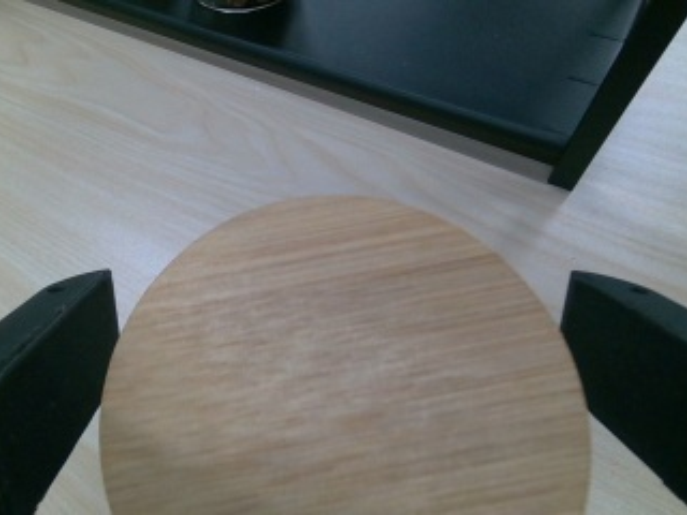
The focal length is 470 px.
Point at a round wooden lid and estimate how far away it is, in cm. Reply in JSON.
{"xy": [342, 380], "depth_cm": 6.6}
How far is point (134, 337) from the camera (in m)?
0.07
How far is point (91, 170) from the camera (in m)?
0.21
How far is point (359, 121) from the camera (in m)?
0.22
